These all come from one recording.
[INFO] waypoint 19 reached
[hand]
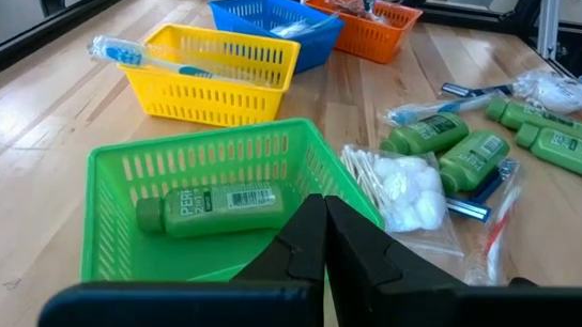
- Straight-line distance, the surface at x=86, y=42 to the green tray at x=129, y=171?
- Approximately 33.1 centimetres.
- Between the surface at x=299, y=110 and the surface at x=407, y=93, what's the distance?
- approx 15.4 centimetres
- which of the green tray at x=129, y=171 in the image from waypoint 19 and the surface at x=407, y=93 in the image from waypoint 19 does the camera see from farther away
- The surface at x=407, y=93 in the image from waypoint 19, by depth.
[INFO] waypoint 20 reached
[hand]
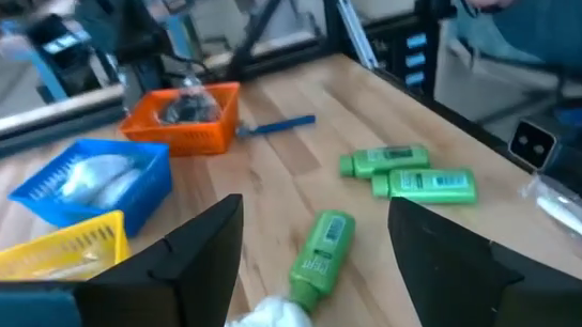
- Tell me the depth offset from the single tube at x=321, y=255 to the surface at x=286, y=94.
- Around 30.2 centimetres deeper.
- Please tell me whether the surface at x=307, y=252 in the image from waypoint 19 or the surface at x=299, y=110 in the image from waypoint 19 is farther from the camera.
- That would be the surface at x=299, y=110 in the image from waypoint 19.
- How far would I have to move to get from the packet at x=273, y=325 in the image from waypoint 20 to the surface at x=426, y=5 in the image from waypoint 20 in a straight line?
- Somewhere around 74.1 centimetres.
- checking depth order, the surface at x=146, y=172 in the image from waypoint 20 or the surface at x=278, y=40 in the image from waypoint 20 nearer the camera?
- The surface at x=146, y=172 in the image from waypoint 20 is in front.
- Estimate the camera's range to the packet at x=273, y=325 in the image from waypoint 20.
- Estimated at 25.8 centimetres.
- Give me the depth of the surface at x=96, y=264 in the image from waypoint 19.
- Somewhere near 16.7 centimetres.
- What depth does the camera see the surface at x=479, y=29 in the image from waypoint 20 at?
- 230.5 centimetres or so.
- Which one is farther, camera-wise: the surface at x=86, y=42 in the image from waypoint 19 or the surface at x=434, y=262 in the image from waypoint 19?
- The surface at x=86, y=42 in the image from waypoint 19 lies farther out.
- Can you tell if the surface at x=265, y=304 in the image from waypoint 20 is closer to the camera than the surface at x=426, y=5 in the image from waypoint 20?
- Yep
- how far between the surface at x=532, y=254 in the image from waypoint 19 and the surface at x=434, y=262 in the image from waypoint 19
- I'd say 8.2 centimetres.
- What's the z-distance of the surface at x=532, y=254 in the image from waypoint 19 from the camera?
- 26.4 centimetres or so.
